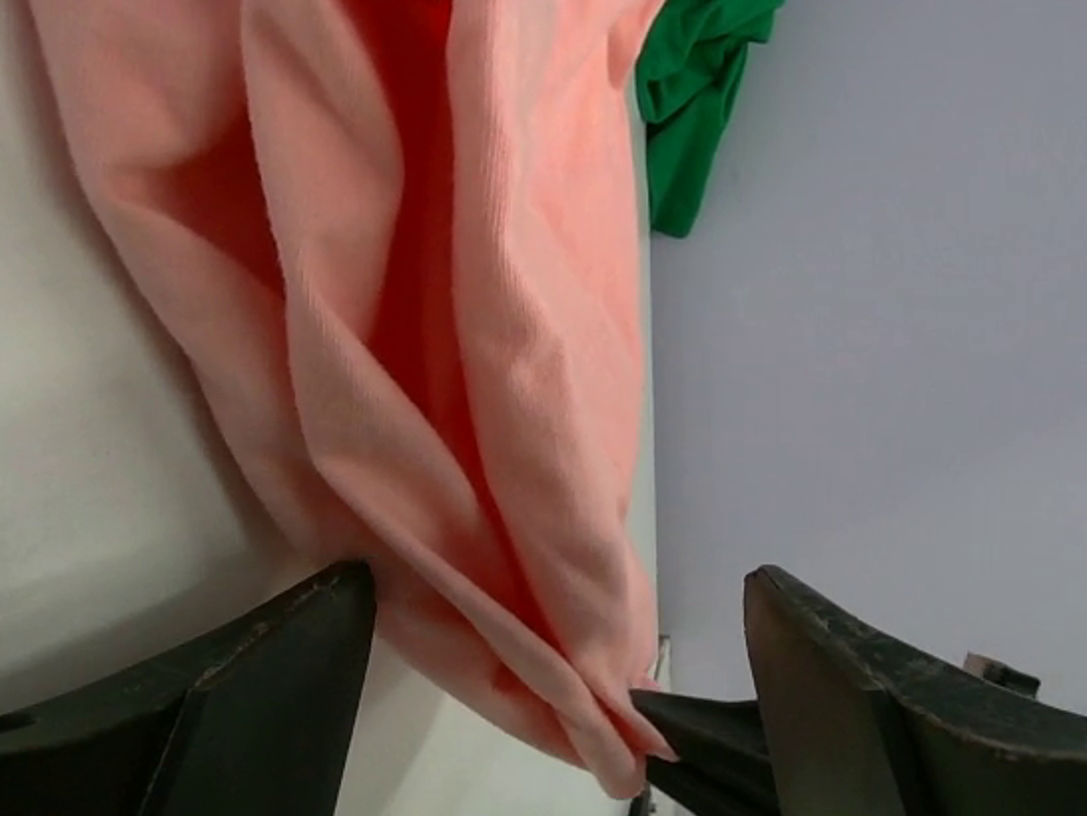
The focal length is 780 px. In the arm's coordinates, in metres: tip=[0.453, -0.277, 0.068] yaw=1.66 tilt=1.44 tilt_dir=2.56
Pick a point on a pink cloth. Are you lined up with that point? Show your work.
Pink cloth: at (369, 204)
Where the gripper would land if it went straight down: (559, 574)
Error right in the picture ≈ -0.043 m
Error up in the picture ≈ 0.058 m
Picture right, in the arm's axes = (cos(yaw), sin(yaw)) = (cos(1.66), sin(1.66)) = (-0.089, 0.996)
Picture up, in the arm's axes = (-sin(yaw), cos(yaw)) = (-0.996, -0.089)
Move = error right * picture right + error up * picture up = -0.043 * (-0.089, 0.996) + 0.058 * (-0.996, -0.089) = (-0.054, -0.048) m
New position = tip + move = (0.453, -0.277) + (-0.054, -0.048) = (0.399, -0.325) m
Distance to move = sqrt((-0.054)^2 + (-0.048)^2) = 0.072 m
Lined up (within 0.02 m)? 0.072 >= 0.02, so no
